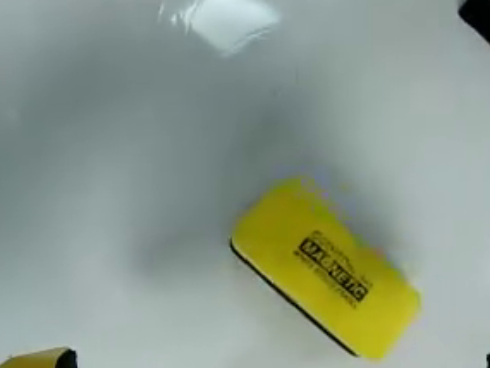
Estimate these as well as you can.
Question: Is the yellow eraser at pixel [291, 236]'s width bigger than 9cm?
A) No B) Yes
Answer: A)

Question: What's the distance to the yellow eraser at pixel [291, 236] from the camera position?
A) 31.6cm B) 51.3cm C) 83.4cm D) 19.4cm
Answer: D)

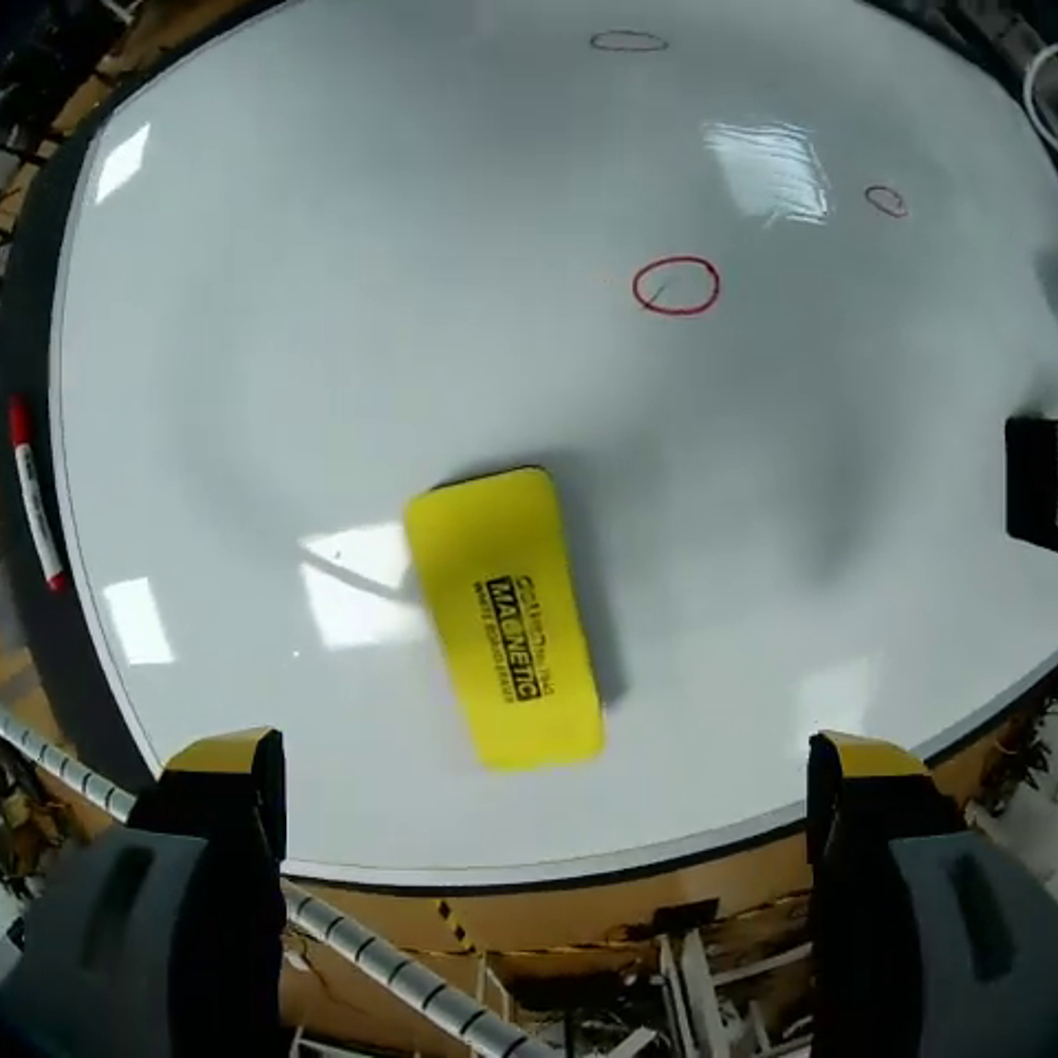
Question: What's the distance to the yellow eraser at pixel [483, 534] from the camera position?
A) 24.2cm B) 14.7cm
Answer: B)

